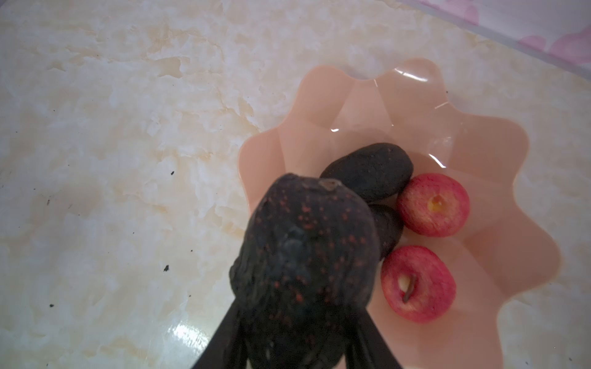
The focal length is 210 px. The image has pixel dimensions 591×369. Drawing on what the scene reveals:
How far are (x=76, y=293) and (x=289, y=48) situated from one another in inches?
13.98

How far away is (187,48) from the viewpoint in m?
0.270

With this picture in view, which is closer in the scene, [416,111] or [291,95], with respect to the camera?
[416,111]

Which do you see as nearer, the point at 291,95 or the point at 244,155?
the point at 244,155

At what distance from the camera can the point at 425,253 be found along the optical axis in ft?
0.544

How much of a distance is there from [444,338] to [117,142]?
1.235 feet

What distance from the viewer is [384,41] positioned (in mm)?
269

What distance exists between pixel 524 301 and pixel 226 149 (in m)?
0.350

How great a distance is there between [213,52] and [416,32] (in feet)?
0.874

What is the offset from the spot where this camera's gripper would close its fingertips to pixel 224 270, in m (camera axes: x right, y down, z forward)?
(-0.072, 0.035, 0.125)

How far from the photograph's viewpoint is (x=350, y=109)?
0.211 metres

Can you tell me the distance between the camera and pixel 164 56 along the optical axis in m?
0.268

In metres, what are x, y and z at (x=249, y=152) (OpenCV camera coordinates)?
(-0.037, -0.026, 0.175)

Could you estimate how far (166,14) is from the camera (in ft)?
0.920

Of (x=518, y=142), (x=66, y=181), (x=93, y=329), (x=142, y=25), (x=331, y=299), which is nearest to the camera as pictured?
(x=331, y=299)

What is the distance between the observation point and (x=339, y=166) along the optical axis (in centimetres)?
19.4

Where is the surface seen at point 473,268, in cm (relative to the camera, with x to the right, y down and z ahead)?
(16.1, 7.0, 18.5)

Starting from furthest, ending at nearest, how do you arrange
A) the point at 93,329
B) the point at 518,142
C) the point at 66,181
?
the point at 66,181 > the point at 93,329 > the point at 518,142

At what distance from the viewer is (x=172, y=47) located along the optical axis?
0.271 metres

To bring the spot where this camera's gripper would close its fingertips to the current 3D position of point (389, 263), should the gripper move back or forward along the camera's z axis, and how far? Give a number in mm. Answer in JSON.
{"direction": "forward", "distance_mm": 80}

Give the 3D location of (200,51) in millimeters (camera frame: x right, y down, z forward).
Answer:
(-121, -162, 269)

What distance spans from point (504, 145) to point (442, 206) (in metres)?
0.078

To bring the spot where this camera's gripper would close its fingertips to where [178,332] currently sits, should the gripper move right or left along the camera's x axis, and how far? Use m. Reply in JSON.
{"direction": "left", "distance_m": 0.115}

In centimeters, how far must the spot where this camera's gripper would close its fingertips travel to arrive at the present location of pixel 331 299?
3.9

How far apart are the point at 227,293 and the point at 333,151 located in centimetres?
17.9

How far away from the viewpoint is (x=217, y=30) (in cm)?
27.5

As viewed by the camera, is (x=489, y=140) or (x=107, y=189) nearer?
(x=489, y=140)
